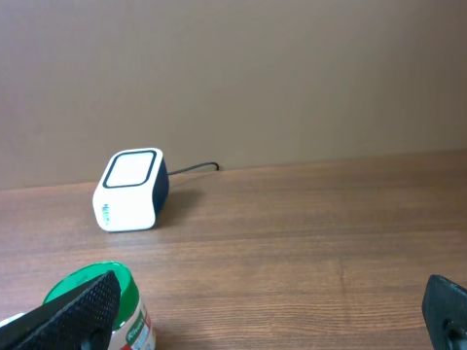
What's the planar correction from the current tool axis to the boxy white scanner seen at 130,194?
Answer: 205mm left, 145mm down.
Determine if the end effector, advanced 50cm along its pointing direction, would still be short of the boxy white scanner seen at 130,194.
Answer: No.
